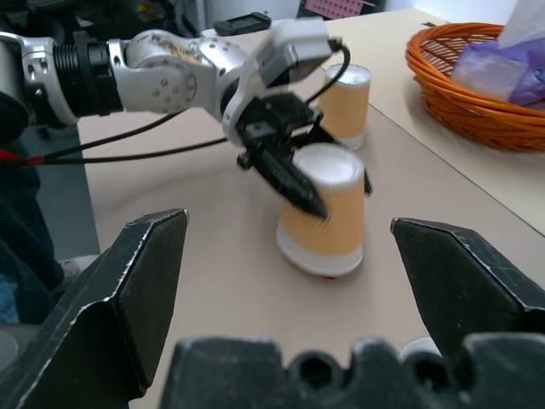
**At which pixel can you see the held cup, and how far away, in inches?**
[334, 232], 10.1 inches

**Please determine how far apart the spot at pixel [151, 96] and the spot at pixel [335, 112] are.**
7.9 inches

